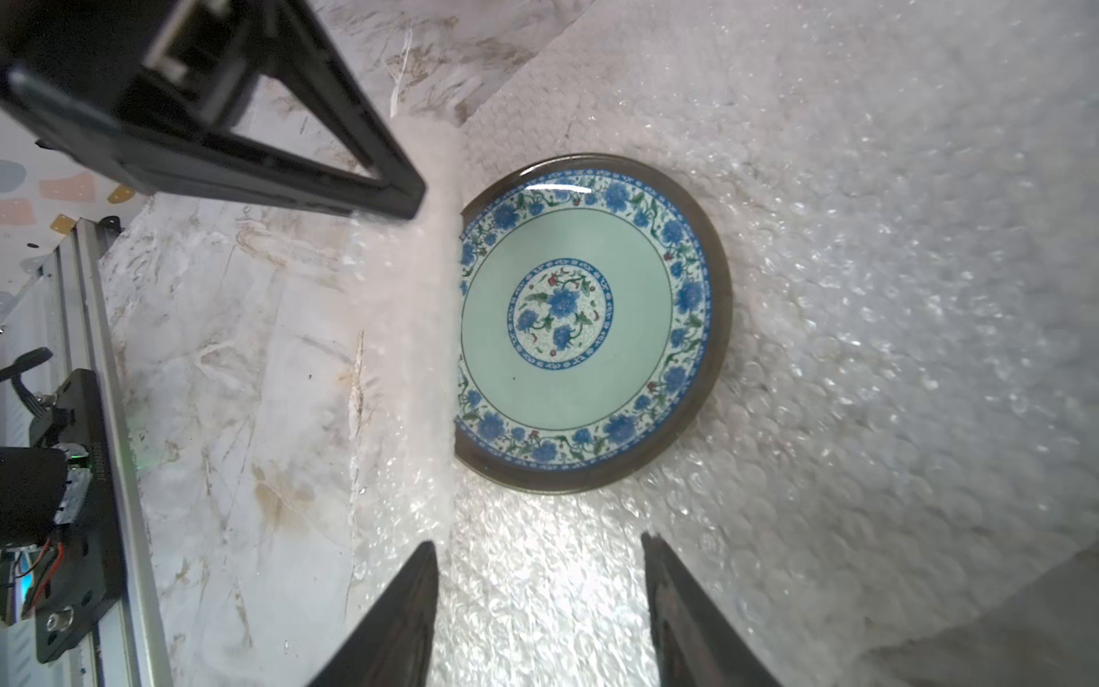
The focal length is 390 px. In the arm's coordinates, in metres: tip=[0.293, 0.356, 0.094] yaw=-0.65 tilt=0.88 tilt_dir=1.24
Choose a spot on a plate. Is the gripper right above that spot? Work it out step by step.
Plate: pixel (585, 324)
Spot straight below the gripper: (605, 535)
Offset right in the picture ≈ -0.005 m
Offset up in the picture ≈ 0.087 m
Picture right, in the arm's axes = (cos(yaw), sin(yaw)) = (cos(-0.65), sin(-0.65)) = (0.796, -0.605)
Picture up, in the arm's axes = (-sin(yaw), cos(yaw)) = (0.605, 0.796)
Move = offset right × picture right + offset up × picture up = -0.005 × (0.796, -0.605) + 0.087 × (0.605, 0.796) = (0.049, 0.072) m
New position = tip + move = (0.293, 0.356) + (0.049, 0.072) = (0.342, 0.428) m
Length of the move = √(0.049² + 0.072²) = 0.087 m
Lined up (within 0.02 m)? 0.087 ≥ 0.02, so no
